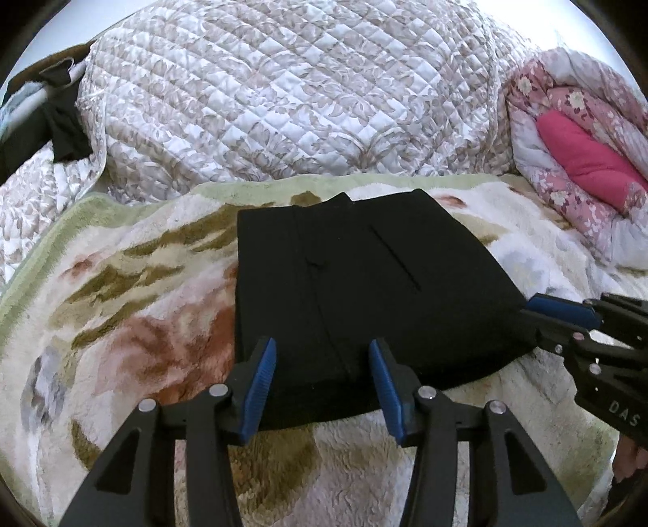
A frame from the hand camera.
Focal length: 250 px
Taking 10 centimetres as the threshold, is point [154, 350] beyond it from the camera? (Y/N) Y
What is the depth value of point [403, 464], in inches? Point [403, 464] sits about 3.6 inches away.
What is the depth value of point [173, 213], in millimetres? Roughly 244 millimetres from the viewpoint.
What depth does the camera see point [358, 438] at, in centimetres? Point [358, 438] sits about 10.6 centimetres away.
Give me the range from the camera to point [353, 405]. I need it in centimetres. Its depth is about 11.1 centimetres.
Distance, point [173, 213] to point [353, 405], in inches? ~10.5 inches
